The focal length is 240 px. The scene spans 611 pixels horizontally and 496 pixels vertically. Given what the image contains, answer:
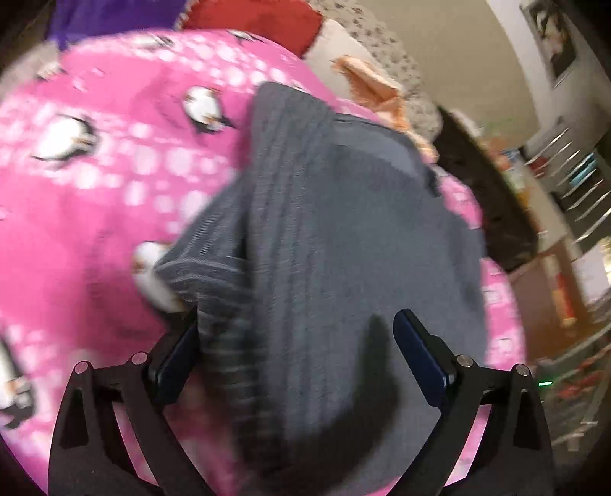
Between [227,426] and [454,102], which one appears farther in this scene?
[454,102]

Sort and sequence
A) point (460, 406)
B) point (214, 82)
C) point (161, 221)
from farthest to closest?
point (214, 82) > point (161, 221) > point (460, 406)

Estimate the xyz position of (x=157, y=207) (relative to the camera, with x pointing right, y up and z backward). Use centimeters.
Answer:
(-7.7, 2.2, -10.7)

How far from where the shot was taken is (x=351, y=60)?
521 mm

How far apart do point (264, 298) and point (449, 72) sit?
153.2 cm

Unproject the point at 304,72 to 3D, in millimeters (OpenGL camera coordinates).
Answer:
(4, 216, -227)

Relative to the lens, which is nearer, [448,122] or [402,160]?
[402,160]

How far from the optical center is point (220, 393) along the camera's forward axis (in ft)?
0.286

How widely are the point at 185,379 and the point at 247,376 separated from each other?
27 mm

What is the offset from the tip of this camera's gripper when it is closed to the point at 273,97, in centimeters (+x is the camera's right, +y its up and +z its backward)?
(-2.1, 14.8, -1.8)

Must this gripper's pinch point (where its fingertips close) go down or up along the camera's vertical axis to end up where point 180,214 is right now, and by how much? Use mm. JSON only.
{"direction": "up", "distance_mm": 53}

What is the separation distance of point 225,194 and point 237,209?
0.045ft

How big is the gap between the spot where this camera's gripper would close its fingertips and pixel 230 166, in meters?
0.106

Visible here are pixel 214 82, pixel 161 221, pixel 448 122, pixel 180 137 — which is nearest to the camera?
pixel 161 221

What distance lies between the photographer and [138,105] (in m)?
0.112

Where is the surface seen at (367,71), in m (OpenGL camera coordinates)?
(0.193, 0.527, -0.527)

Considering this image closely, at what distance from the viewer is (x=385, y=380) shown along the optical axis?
0.375ft

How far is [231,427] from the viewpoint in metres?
0.083

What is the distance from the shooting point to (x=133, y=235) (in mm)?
93

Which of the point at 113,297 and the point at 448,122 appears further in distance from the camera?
the point at 448,122

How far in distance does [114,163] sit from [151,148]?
0.027m

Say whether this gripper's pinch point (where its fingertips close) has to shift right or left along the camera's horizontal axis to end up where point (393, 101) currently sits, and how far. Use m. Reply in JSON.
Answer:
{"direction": "right", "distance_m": 0.278}

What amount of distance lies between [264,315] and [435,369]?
0.235ft

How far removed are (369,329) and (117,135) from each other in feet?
0.633

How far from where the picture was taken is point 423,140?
2.235 ft

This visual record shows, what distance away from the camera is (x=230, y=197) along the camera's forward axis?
123 mm

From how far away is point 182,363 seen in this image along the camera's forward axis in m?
0.074
